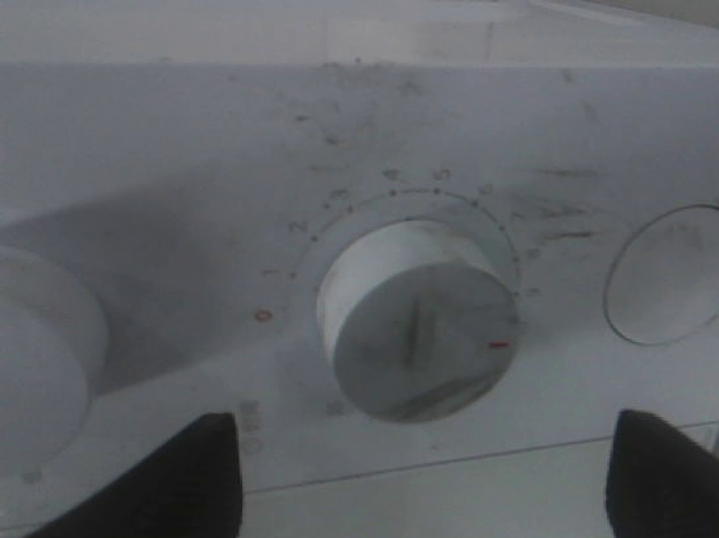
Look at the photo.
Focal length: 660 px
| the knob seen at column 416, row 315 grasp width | 3.4 centimeters |
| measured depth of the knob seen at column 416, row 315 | 11.8 centimeters |
